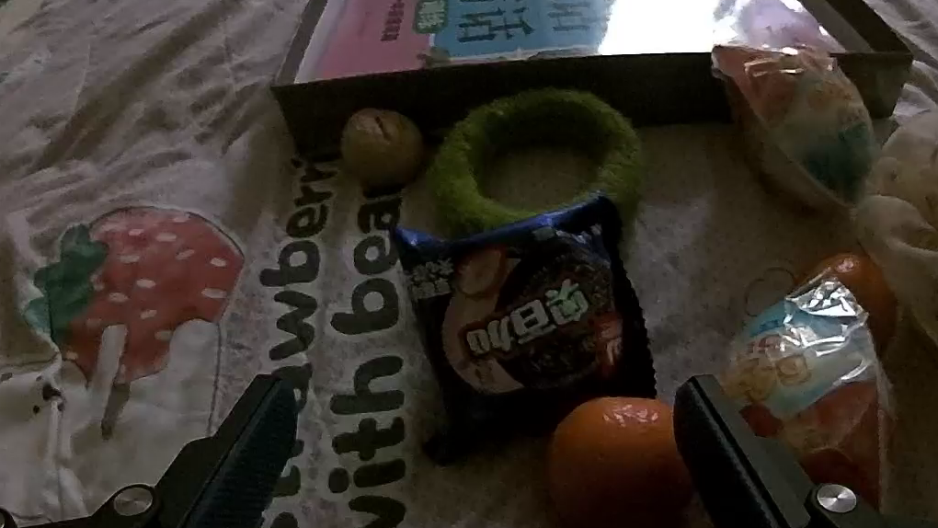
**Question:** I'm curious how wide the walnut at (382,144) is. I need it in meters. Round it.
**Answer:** 0.03 m

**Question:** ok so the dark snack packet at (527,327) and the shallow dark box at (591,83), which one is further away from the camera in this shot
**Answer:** the shallow dark box

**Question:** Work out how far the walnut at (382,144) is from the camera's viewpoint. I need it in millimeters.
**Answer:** 206 mm

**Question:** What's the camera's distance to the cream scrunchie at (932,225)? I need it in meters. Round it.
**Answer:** 0.13 m

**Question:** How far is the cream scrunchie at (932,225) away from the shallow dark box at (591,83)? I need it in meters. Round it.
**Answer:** 0.14 m

